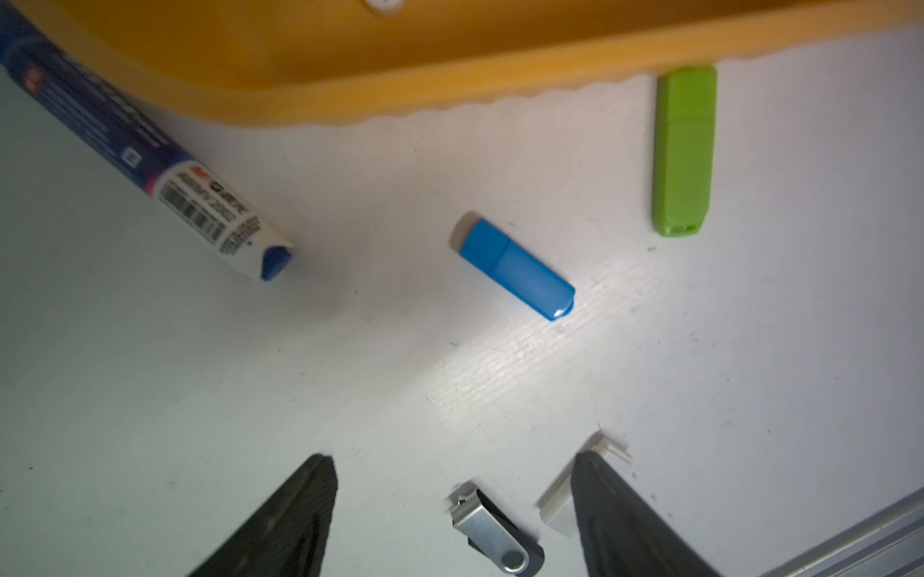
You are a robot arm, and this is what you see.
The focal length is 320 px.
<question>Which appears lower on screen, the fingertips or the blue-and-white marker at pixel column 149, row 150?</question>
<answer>The fingertips.</answer>
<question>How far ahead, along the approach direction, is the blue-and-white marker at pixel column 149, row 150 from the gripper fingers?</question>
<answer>5.3 cm.</answer>
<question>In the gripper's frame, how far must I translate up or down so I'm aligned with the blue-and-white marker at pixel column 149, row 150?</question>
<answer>Up 7.7 cm.</answer>
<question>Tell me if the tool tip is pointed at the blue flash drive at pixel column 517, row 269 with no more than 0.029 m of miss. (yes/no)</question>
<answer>No.</answer>
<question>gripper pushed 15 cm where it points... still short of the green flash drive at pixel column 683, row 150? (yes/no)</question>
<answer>No.</answer>
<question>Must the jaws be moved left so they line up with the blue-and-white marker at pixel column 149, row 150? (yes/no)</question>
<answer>Yes.</answer>
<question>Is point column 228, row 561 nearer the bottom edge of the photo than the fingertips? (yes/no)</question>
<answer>Yes.</answer>
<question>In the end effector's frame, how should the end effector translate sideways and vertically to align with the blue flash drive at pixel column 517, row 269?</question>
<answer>Right 2.3 cm, up 3.4 cm.</answer>
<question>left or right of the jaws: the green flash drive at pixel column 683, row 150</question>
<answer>Right.</answer>
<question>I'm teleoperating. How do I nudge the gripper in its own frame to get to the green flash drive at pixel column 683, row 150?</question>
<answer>Right 8.4 cm, up 7.6 cm, forward 6.7 cm.</answer>
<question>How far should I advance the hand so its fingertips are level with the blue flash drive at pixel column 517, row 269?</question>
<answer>5.8 cm.</answer>
